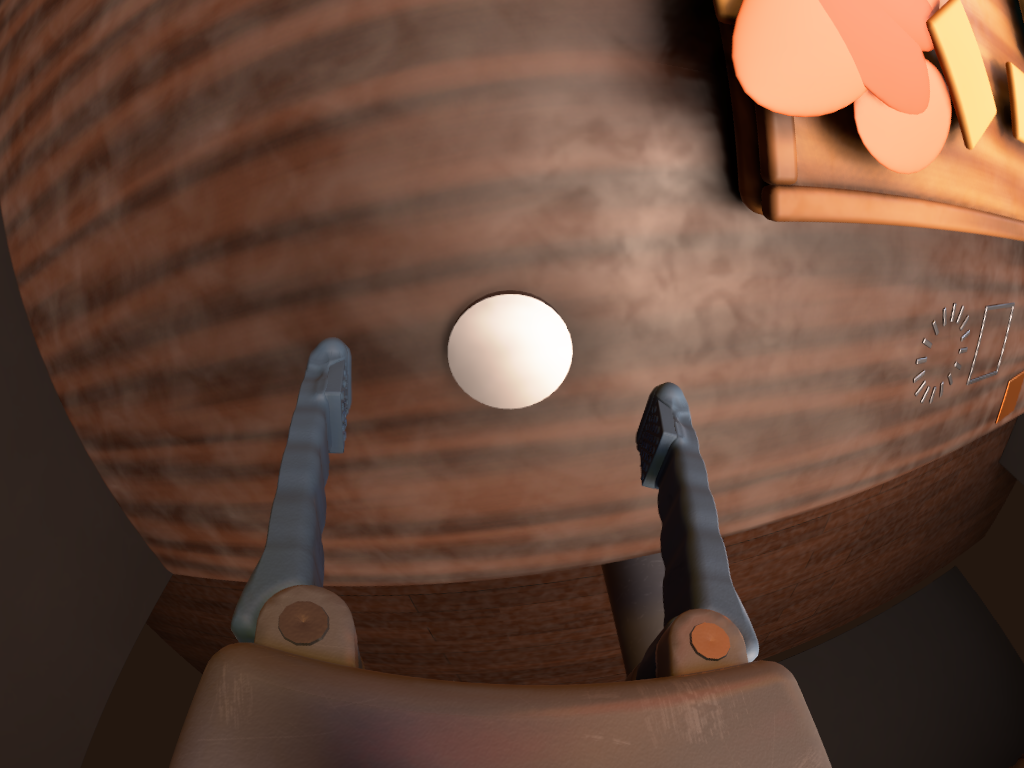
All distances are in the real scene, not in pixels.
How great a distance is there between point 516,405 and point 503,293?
0.06 meters

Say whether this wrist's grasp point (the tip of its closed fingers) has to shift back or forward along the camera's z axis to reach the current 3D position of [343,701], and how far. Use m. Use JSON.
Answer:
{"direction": "back", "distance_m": 0.136}

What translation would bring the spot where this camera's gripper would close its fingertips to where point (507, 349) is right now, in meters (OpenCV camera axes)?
(0.002, -0.022, 0.045)

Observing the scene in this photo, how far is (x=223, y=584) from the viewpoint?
1495mm

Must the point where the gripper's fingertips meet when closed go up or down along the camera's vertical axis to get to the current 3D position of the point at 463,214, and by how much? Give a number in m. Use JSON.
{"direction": "up", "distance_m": 0.087}

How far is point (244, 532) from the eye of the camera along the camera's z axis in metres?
0.29

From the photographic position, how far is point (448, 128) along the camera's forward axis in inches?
6.93

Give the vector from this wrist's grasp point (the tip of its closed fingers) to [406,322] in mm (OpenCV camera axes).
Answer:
(-52, -37, 44)

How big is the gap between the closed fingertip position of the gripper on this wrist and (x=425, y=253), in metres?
0.08

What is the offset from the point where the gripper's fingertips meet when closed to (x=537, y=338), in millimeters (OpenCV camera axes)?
(18, -27, 43)

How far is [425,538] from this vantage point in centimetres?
29.6

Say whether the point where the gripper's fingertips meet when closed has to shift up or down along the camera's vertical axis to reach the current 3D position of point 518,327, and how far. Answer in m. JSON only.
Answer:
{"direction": "up", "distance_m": 0.033}

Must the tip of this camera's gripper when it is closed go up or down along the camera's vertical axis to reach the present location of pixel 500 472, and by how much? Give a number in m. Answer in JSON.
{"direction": "down", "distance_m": 0.053}

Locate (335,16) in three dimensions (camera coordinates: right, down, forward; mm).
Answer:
(-88, -184, 142)

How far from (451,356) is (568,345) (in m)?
0.06

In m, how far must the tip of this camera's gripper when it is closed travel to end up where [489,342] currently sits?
0.05

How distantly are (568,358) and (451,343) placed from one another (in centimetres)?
6.3

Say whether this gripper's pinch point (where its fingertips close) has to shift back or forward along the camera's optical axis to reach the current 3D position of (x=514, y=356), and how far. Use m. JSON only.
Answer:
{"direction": "forward", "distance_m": 0.047}

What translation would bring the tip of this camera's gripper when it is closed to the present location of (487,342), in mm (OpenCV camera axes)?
(-8, -25, 43)

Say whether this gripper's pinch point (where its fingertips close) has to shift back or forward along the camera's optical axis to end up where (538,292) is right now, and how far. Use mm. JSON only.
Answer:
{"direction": "forward", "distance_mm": 39}
